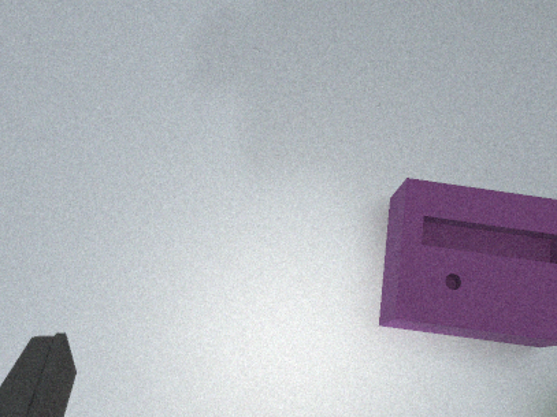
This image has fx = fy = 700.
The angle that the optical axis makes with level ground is 75°.
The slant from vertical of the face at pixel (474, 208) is 90°.
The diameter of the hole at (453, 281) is 0.006m.
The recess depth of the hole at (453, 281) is 0.006m.
